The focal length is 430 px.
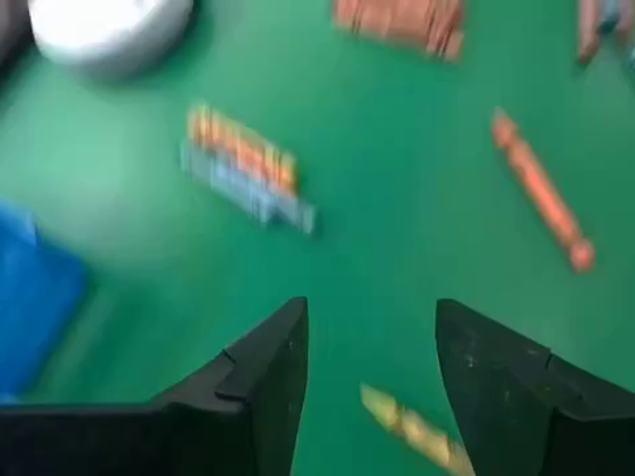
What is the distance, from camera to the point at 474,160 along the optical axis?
0.768 feet

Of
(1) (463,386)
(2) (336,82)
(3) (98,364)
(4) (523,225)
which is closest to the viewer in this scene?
(1) (463,386)

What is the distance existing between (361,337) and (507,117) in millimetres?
148

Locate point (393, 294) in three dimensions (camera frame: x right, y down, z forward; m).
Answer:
(0.039, 0.029, 0.220)

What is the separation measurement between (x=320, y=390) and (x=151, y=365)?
0.322 feet

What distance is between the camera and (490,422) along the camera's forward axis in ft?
0.247

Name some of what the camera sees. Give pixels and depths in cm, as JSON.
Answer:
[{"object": "yellow crayon", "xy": [408, 426], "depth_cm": 19.3}]

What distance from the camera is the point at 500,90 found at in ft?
0.802

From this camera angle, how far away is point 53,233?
291mm

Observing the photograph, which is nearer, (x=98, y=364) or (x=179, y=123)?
(x=98, y=364)

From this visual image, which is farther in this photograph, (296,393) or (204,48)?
(204,48)

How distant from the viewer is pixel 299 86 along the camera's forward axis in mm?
282

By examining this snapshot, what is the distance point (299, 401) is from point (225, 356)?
0.028 metres

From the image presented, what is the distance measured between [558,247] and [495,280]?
0.035 m

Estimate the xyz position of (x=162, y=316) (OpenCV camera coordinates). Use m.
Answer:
(-0.089, 0.045, 0.249)

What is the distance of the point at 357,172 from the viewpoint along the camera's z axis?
0.250 m

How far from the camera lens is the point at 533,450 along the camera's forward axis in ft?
0.204

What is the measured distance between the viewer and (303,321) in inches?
3.65
